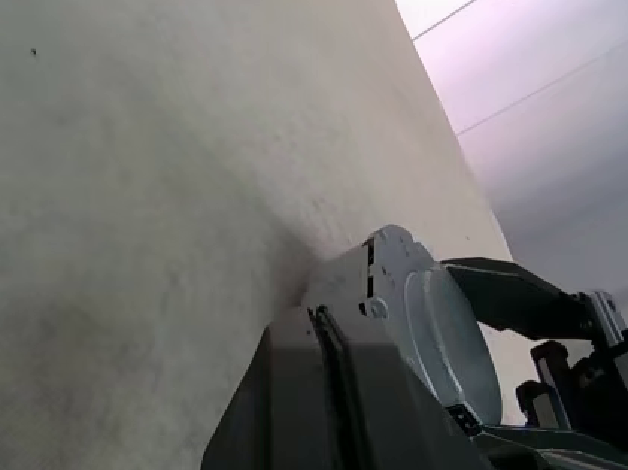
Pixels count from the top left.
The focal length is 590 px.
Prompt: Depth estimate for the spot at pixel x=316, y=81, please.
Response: Depth: 0.368m.

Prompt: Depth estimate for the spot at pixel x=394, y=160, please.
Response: Depth: 0.427m.

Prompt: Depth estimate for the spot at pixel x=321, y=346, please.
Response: Depth: 0.078m.

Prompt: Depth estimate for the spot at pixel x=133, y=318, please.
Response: Depth: 0.145m.

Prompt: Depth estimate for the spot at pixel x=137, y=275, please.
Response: Depth: 0.154m.

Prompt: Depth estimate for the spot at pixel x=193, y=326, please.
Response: Depth: 0.164m.

